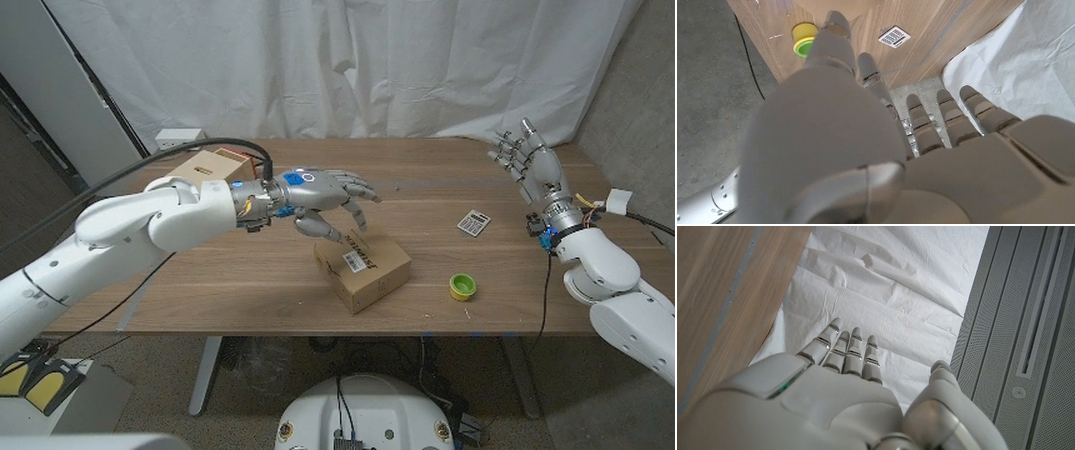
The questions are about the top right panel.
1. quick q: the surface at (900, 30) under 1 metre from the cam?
Yes.
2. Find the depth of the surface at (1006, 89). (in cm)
About 73.9 centimetres.
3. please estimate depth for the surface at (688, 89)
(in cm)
About 82.5 centimetres.
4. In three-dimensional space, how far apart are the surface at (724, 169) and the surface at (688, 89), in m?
About 0.301 metres.
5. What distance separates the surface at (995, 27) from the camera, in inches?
About 27.8 inches.
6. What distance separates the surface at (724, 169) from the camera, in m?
About 0.788 metres.
